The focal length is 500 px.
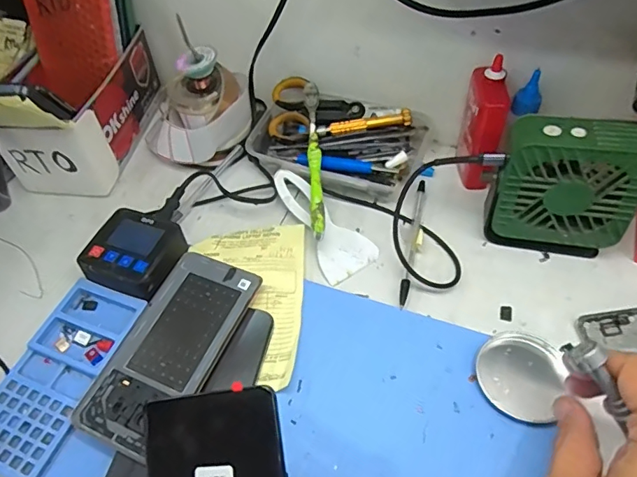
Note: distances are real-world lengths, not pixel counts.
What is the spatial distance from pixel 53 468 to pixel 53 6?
41.0cm

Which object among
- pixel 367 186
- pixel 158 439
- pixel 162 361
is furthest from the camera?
pixel 367 186

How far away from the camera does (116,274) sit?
1.289ft

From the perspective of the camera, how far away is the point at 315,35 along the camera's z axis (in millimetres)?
520

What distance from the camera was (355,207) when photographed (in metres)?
0.485

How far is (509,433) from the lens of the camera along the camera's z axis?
34.0cm

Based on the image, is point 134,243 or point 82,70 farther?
point 82,70

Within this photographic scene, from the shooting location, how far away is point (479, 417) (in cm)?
34.8

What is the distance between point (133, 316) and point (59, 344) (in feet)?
0.201

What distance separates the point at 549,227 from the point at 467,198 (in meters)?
0.085

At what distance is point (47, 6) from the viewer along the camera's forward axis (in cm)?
46.1

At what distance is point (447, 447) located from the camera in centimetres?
33.6

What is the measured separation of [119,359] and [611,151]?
380mm

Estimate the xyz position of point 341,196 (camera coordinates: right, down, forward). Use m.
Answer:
(0.021, -0.041, 0.493)

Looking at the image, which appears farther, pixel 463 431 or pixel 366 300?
pixel 366 300

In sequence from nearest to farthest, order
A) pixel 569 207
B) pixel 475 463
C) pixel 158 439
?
pixel 158 439 < pixel 475 463 < pixel 569 207

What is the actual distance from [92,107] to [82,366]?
242 millimetres

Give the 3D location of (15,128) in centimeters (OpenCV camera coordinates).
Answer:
(-27.2, -9.9, 42.8)

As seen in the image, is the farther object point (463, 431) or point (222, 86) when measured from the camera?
point (222, 86)

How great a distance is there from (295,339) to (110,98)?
30.5cm

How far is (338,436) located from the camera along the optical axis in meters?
0.343

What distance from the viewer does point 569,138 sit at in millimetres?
369

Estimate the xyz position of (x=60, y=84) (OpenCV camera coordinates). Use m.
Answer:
(-0.265, -0.159, 0.493)
